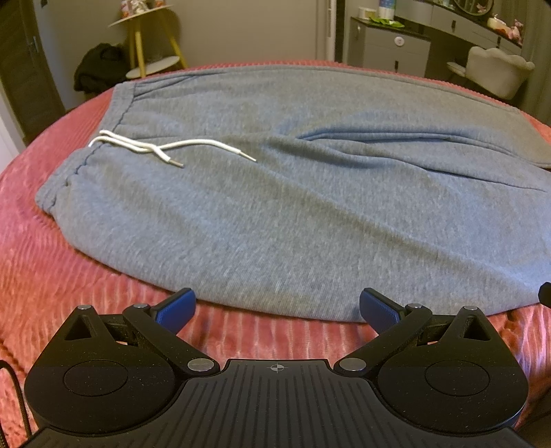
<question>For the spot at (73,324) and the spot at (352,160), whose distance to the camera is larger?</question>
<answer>The spot at (352,160).</answer>
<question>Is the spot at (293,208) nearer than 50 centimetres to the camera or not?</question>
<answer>Yes.</answer>
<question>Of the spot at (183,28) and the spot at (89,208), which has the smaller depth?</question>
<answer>The spot at (89,208).</answer>
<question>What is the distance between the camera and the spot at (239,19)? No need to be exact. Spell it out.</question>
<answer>One hundred twenty-nine centimetres.</answer>
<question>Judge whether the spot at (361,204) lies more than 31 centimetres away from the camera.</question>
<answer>No.</answer>
